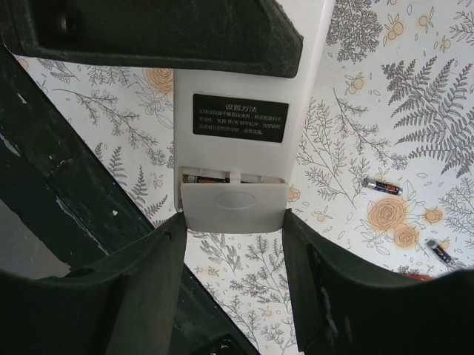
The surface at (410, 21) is 0.0 inches above the tabletop.
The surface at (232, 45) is 8.0 inches above the tabletop.
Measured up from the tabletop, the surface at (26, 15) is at 8.6 inches.
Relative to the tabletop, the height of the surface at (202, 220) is 6.8 inches.
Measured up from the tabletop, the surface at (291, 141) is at 7.3 inches.
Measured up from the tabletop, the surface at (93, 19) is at 8.1 inches.
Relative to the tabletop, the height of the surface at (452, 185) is 0.0 inches.
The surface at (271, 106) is 7.5 inches above the tabletop.
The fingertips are 6.7 inches off the tabletop.
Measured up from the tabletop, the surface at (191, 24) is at 8.1 inches.
